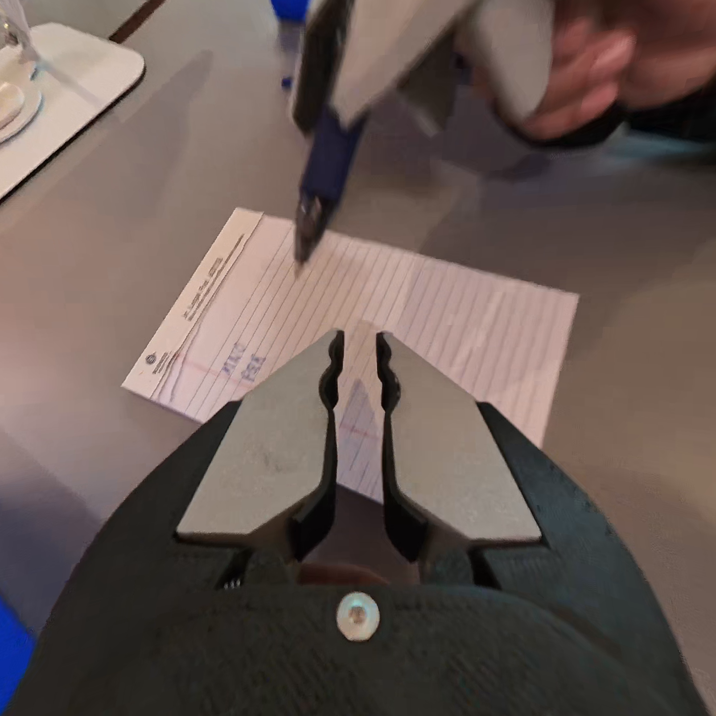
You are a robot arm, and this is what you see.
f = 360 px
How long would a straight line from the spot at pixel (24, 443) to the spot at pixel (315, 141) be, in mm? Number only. 221
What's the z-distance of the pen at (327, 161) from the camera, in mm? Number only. 86
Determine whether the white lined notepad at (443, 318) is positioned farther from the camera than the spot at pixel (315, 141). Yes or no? yes
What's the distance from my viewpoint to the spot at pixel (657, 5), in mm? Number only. 126
